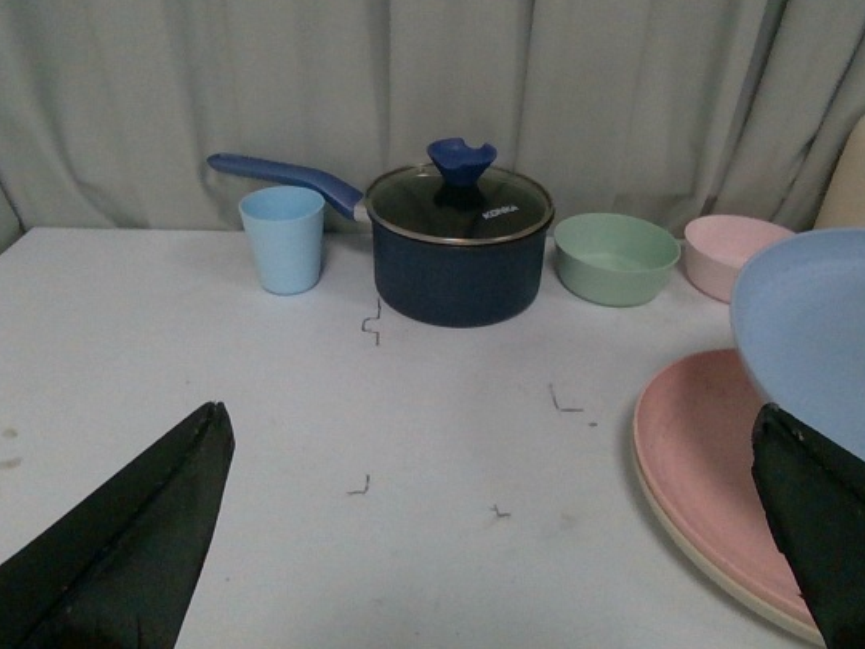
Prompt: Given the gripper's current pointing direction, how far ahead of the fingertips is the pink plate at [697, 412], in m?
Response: Around 0.265 m

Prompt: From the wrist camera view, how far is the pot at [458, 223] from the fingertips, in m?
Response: Around 0.435 m

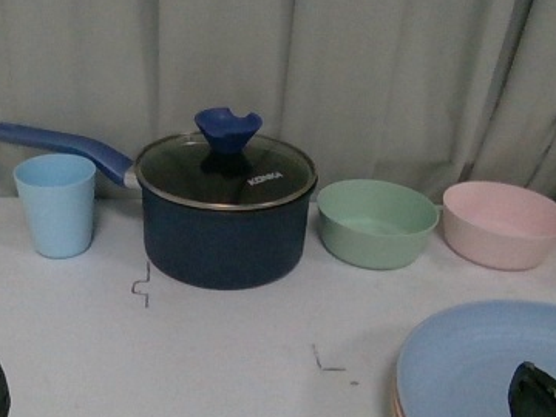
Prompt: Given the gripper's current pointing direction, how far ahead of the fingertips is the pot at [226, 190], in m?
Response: Around 0.401 m

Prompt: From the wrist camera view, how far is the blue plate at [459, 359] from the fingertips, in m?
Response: Around 0.416 m

